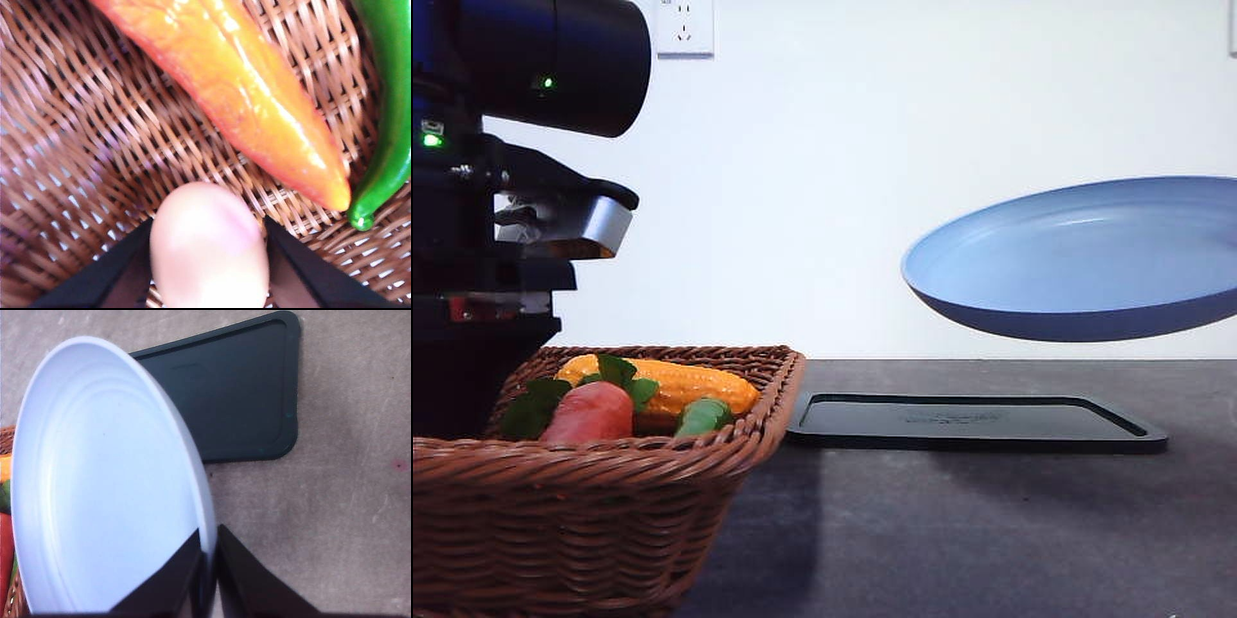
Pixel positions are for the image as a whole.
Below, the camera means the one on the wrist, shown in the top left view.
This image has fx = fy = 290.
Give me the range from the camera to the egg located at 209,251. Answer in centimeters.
9.1 centimeters

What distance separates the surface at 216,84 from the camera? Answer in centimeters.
8.8 centimeters

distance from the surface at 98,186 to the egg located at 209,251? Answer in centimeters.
5.8 centimeters

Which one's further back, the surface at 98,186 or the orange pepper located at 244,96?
The surface at 98,186

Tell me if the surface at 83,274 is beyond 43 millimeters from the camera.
Yes

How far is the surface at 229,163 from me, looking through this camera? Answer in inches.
5.1 inches

